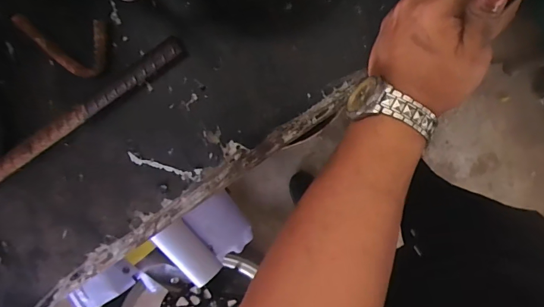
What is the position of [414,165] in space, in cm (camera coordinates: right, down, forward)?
(10.5, 0.9, 28.5)

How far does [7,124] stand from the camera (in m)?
0.358

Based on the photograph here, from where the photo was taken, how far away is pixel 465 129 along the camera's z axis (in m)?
1.184

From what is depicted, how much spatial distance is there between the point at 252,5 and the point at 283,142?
125 mm

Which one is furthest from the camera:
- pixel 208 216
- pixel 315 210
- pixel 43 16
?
pixel 208 216

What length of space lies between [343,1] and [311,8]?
0.095 ft

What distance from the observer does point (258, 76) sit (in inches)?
14.21

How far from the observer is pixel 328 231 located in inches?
10.46

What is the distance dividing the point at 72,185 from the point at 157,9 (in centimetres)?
18.1

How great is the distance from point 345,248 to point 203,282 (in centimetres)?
63.4

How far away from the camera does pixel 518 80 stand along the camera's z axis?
1.119 m

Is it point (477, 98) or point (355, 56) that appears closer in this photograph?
point (355, 56)

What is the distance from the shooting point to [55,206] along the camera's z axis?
382mm

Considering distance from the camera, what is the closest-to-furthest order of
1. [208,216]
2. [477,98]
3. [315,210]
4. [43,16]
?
[315,210]
[43,16]
[208,216]
[477,98]

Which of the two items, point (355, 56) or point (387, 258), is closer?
point (387, 258)

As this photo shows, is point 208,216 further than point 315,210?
Yes

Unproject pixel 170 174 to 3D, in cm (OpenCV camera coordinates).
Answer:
(-9.3, 1.9, 37.4)

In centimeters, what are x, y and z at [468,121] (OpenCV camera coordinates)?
(60.2, -9.7, 117.5)

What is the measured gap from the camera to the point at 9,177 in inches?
14.50

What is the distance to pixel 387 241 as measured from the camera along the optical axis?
279 mm

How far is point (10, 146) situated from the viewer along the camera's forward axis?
1.188ft

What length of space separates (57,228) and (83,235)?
0.92 inches

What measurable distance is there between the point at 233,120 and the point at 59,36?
0.162 metres
